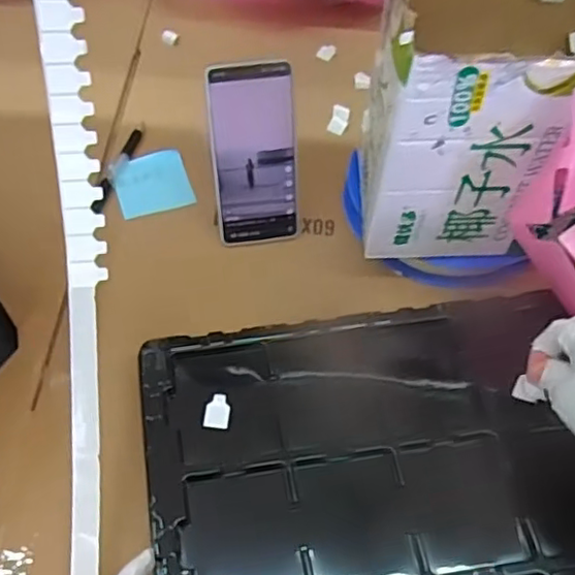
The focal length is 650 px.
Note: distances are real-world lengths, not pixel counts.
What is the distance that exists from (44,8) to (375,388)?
0.357 m

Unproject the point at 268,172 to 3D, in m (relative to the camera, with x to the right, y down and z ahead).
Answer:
(-0.018, -0.107, 0.620)

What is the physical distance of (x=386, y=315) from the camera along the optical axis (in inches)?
22.21

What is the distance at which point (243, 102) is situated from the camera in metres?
0.583

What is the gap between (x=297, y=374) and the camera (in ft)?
1.752

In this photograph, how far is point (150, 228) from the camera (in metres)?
0.650

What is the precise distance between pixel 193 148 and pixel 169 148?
2.6 cm

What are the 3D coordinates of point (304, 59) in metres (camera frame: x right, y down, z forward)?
(0.019, -0.273, 0.808)

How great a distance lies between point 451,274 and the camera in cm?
61.5

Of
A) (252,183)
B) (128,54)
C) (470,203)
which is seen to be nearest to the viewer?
(470,203)

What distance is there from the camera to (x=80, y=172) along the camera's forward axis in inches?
18.92

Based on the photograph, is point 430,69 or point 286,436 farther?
point 286,436

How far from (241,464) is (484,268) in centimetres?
28.7

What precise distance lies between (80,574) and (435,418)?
29.2cm

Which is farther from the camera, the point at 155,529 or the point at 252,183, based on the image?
the point at 252,183

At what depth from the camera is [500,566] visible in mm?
455

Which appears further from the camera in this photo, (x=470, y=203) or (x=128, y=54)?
(x=128, y=54)

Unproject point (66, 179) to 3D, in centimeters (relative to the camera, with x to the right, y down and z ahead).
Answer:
(-16.2, -7.9, 47.8)

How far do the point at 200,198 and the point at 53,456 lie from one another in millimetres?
293

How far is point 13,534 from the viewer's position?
487mm

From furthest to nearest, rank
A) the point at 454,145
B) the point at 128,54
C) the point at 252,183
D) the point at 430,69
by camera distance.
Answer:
1. the point at 128,54
2. the point at 252,183
3. the point at 454,145
4. the point at 430,69

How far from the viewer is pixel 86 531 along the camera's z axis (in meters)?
0.456

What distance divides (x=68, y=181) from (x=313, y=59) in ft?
1.403
